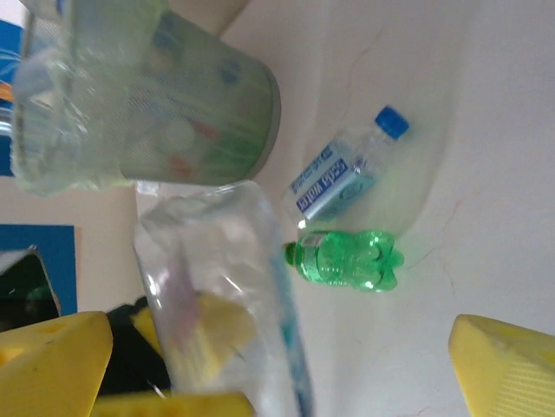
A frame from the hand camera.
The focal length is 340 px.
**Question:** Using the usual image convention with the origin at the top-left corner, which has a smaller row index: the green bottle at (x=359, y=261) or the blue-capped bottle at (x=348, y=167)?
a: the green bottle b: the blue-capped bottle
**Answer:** b: the blue-capped bottle

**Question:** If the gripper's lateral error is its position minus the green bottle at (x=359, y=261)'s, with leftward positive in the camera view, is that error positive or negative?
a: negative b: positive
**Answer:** b: positive

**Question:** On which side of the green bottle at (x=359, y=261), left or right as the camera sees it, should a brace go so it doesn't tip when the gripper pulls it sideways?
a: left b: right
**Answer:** a: left

